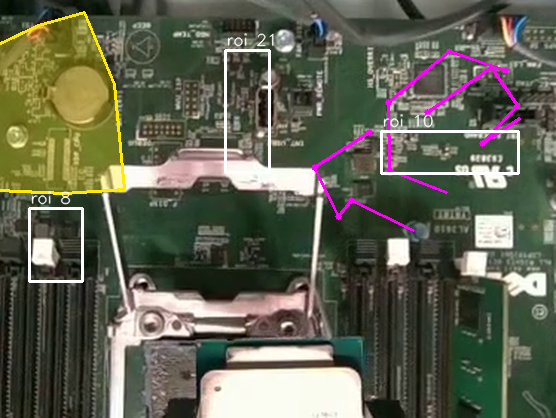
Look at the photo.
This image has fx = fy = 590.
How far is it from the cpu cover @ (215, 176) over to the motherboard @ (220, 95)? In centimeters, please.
approx. 2.9 cm
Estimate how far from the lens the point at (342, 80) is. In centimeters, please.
approx. 20.9 cm
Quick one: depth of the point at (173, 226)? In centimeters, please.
approx. 20.6 cm
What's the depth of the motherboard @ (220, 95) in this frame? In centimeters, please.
approx. 20.7 cm
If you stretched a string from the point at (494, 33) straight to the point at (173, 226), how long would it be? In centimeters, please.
approx. 13.2 cm
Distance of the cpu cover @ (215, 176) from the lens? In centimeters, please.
approx. 20.5 cm
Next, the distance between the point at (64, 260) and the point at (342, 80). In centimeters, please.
approx. 11.5 cm
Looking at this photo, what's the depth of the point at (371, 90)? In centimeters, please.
approx. 20.9 cm
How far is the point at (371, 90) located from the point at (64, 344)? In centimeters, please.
approx. 13.9 cm
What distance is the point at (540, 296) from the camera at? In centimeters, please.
approx. 20.9 cm
